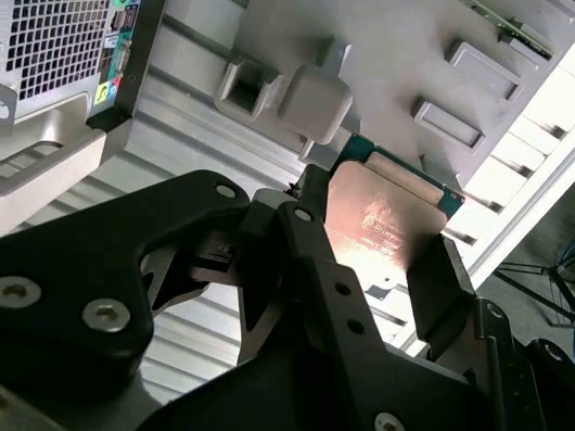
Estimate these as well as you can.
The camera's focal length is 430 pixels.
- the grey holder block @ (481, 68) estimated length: 2 inches
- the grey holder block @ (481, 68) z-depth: 12 inches
